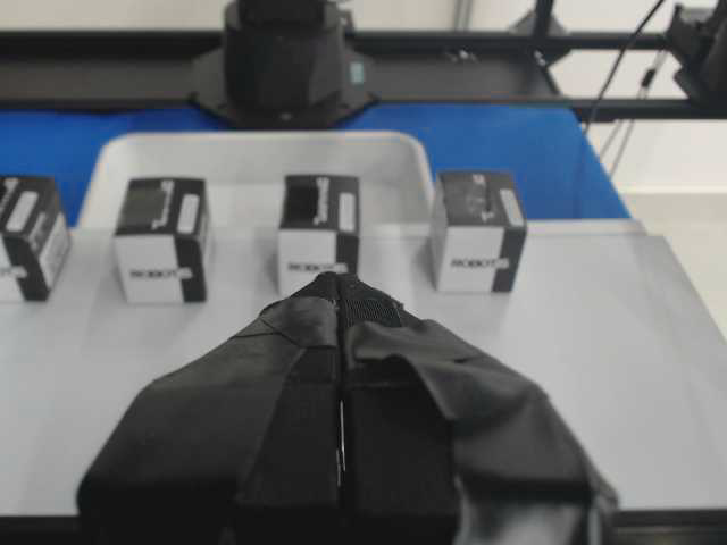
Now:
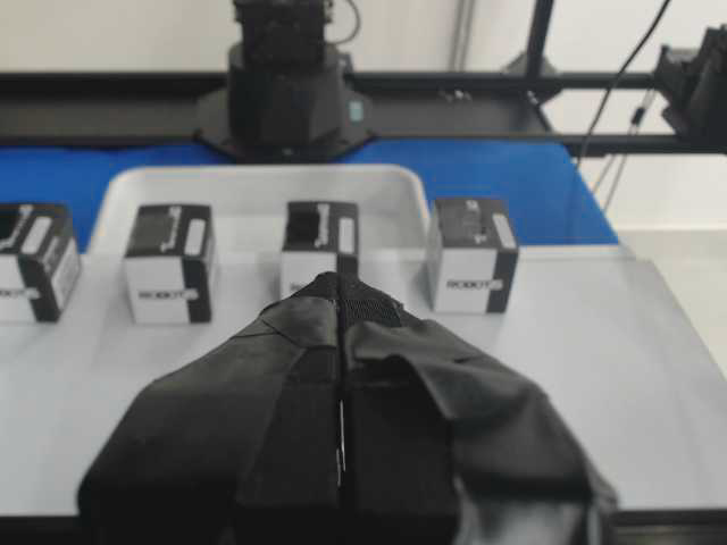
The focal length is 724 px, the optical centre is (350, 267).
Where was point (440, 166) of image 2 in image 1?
[444, 132]
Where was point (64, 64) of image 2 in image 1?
[56, 20]
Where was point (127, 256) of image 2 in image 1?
[118, 233]
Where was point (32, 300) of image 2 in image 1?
[19, 279]
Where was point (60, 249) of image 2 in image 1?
[48, 225]
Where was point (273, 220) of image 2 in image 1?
[270, 190]
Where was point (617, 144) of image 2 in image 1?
[626, 109]
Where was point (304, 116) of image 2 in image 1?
[304, 79]
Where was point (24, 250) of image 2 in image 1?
[9, 227]
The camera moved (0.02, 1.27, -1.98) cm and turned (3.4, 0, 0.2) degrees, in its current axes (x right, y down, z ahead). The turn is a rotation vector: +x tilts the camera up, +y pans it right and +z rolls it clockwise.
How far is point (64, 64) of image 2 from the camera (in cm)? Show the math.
Match in image 1: (56, 20)
Lens distortion: small
Corrected for the turn = (56, 20) rotated by (-3.4, 0, -0.2) degrees = (61, 68)
Parallax in y = 68 - 64 = 4 px, too small to triangulate
Depth ≈ 164.0 cm
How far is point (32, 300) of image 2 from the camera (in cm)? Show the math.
Match in image 1: (19, 279)
Lens distortion: small
Corrected for the turn = (19, 279) rotated by (-3.4, 0, -0.2) degrees = (18, 323)
Parallax in y = 323 - 300 = 23 px
Pixels from centre = 323 - 267 = 56 px
Depth = (focal length · move down - pixels from centre · move ahead) / parallax = (724 · 1.27 - 56 · (-1.98)) / 23 = (919.48 - (-110.88)) / 23 = 1030.36 / 23 = 44.8 cm
